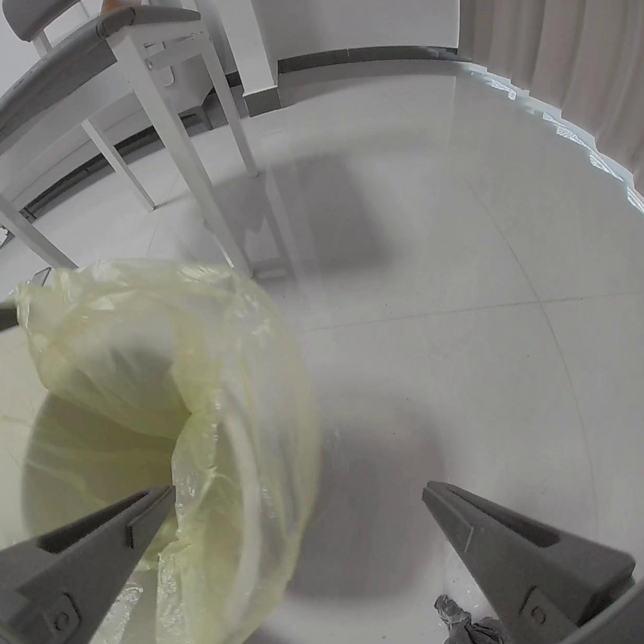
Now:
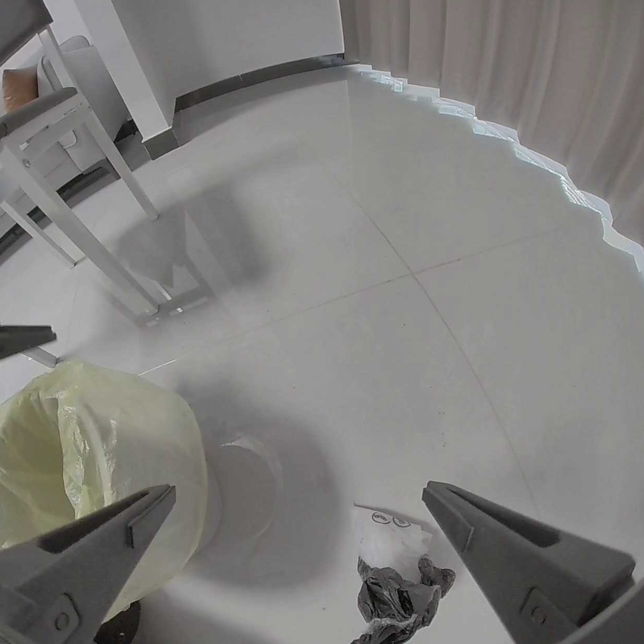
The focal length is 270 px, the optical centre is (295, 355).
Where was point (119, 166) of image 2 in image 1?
[229, 108]
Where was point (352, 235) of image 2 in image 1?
[480, 243]
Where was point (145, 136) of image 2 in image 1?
[248, 90]
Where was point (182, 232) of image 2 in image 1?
[286, 196]
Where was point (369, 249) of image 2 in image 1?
[497, 263]
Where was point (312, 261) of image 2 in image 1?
[437, 260]
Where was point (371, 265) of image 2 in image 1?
[499, 282]
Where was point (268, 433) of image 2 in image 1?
[370, 443]
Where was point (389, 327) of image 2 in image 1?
[511, 354]
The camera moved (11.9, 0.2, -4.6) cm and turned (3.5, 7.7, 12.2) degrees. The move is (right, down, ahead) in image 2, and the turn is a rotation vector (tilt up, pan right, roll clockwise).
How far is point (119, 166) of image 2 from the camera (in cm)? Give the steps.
In image 1: (229, 108)
Lens distortion: too large to triangulate
Estimated depth ~ 52.3 cm
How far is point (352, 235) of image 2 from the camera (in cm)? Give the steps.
In image 1: (480, 243)
Lens distortion: too large to triangulate
Estimated depth ~ 52.6 cm
